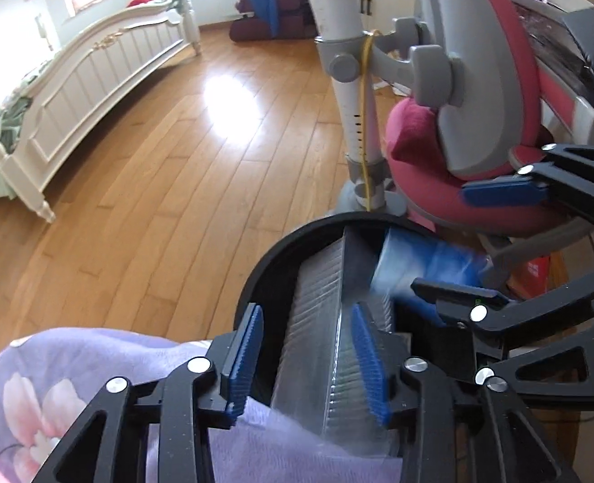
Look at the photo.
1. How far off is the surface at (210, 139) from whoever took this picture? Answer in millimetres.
1139 mm
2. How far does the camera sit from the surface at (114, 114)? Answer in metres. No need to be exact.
1.47 m
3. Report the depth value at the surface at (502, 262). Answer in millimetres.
382 mm
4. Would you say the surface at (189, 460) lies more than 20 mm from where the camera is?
yes
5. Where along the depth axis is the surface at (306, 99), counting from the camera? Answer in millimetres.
1279 mm
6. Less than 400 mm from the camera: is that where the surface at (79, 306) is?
no
